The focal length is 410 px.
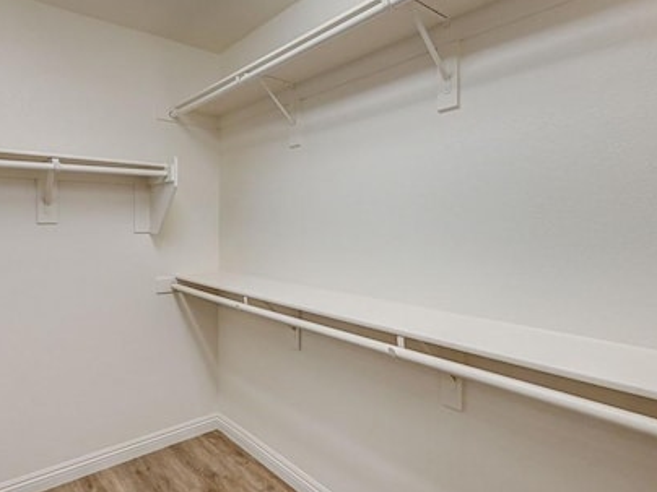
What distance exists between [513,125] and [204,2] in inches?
63.2

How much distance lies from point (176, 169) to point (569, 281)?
184 cm

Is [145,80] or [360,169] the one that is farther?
[145,80]

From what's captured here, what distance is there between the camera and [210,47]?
249 cm

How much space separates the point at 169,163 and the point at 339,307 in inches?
58.3

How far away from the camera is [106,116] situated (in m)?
2.21

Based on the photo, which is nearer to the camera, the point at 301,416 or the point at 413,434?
the point at 413,434

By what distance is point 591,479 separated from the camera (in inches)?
41.5

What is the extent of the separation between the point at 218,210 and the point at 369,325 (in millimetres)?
1679

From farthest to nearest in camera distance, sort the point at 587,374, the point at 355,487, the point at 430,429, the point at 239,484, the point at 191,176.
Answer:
the point at 191,176, the point at 239,484, the point at 355,487, the point at 430,429, the point at 587,374

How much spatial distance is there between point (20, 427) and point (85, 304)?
0.61 m

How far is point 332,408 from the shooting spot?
6.03 feet

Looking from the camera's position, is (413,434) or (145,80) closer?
(413,434)

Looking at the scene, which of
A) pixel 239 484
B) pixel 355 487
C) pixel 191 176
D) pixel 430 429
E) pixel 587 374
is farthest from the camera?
pixel 191 176

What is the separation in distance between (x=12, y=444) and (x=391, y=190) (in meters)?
2.10

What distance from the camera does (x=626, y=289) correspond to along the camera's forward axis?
985 mm

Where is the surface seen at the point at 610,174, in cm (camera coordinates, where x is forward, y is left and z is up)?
(100, -71, 18)

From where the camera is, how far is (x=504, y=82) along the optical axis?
3.93ft

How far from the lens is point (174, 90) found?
242cm

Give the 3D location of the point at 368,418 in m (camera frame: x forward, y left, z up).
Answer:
(1.67, -0.16, -0.68)

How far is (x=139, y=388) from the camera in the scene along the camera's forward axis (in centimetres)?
238

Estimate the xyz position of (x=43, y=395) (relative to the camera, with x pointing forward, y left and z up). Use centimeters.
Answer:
(211, 138, -72)

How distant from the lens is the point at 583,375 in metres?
0.82
